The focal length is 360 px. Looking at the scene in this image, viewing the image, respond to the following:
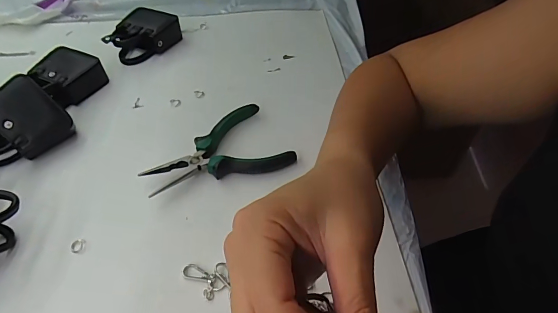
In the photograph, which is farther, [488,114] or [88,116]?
[88,116]

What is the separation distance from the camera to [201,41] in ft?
1.859

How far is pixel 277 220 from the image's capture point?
0.162m

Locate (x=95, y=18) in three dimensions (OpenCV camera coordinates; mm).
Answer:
(-306, -230, 606)

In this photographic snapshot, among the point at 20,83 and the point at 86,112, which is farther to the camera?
the point at 86,112

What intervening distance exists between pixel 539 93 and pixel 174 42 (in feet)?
1.504

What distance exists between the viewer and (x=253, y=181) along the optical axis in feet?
1.269

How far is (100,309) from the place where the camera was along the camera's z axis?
0.299 meters

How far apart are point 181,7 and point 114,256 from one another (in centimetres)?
43.0

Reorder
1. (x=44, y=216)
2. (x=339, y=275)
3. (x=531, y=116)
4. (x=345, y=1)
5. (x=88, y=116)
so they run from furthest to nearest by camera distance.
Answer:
(x=345, y=1), (x=88, y=116), (x=44, y=216), (x=531, y=116), (x=339, y=275)

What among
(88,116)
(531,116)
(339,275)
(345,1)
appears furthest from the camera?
(345,1)

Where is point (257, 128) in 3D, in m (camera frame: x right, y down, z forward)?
(-0.026, -0.034, 0.442)

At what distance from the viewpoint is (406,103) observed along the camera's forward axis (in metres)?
0.318

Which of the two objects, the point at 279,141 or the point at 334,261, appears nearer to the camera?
the point at 334,261

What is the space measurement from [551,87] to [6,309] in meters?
0.470

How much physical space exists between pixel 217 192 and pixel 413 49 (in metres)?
0.239

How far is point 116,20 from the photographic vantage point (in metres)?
0.607

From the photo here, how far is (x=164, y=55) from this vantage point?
1.714 ft

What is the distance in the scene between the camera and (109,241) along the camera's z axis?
34.2 cm

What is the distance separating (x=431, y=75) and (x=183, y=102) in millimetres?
297

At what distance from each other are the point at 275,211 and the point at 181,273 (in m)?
0.190

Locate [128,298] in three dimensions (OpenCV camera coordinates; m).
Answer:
(-0.126, 0.119, 0.305)

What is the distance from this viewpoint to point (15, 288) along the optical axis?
1.025 ft
